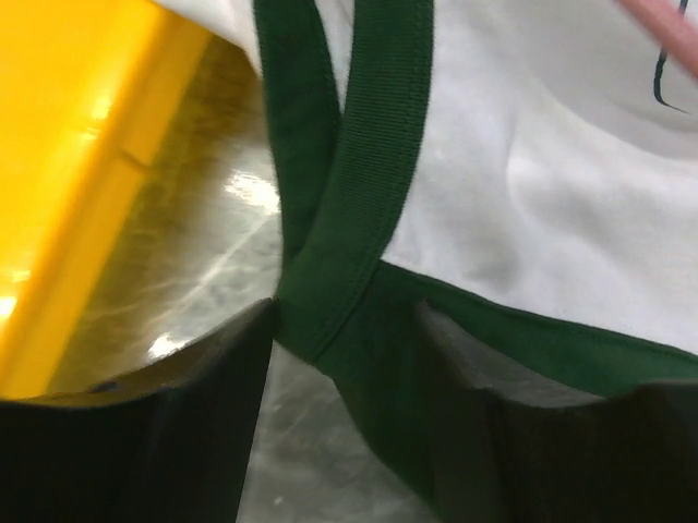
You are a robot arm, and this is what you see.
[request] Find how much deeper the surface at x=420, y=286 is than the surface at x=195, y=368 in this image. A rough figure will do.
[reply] About 52 millimeters
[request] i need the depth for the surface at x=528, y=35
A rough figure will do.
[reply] About 132 millimeters
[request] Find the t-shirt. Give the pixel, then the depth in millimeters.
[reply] x=360, y=163, 123 millimeters
